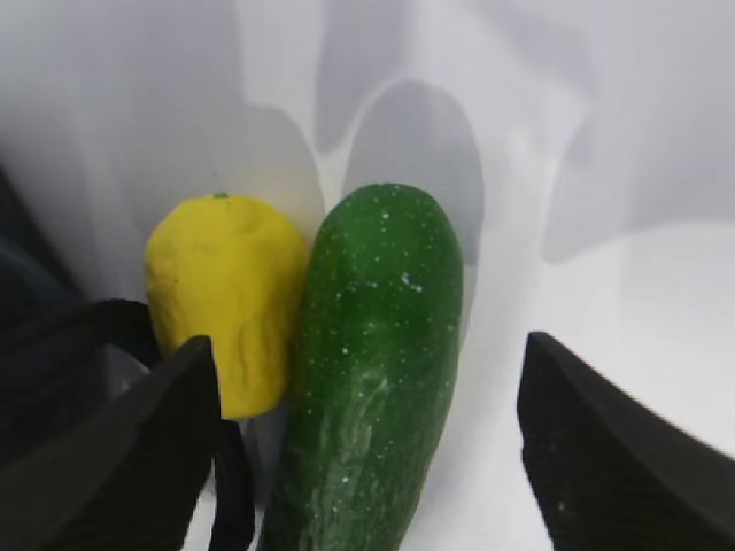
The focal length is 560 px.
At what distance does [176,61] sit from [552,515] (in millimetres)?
167

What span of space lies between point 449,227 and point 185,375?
0.073 metres

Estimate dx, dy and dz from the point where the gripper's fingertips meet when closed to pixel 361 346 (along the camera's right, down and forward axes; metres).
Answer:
(-0.001, -0.003, 0.015)

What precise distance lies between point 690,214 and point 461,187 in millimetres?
55

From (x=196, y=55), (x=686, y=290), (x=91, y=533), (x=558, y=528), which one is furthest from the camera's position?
(x=196, y=55)

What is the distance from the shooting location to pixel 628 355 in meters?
0.147

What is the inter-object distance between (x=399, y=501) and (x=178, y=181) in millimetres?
127

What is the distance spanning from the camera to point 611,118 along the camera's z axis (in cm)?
13.2

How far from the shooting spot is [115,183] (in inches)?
8.38

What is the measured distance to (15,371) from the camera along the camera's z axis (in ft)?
0.498

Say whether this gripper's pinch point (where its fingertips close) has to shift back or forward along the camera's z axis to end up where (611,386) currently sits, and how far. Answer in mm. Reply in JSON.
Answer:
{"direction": "back", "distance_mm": 27}

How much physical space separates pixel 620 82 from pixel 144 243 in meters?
0.171

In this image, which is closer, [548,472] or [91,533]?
[91,533]

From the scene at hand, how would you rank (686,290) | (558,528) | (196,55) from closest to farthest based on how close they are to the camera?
(558,528) < (686,290) < (196,55)

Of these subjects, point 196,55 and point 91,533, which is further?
point 196,55

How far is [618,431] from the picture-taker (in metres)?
0.081

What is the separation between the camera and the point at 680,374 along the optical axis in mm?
143

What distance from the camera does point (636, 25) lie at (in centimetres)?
12.6

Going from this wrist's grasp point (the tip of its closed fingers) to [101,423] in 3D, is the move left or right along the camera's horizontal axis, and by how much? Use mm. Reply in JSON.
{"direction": "left", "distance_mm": 38}

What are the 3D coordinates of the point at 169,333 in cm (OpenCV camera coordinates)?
(-5.8, 2.3, 16.2)

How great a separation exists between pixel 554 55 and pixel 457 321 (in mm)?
68

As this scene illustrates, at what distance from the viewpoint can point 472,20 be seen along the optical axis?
14.0 centimetres

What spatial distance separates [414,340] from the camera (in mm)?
135

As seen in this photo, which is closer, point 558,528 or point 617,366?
point 558,528

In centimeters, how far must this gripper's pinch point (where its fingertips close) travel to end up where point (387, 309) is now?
1.8

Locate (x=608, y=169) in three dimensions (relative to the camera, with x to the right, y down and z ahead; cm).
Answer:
(5.7, -2.0, 13.6)

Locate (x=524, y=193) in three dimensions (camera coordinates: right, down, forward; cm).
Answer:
(4.0, -1.6, 14.7)
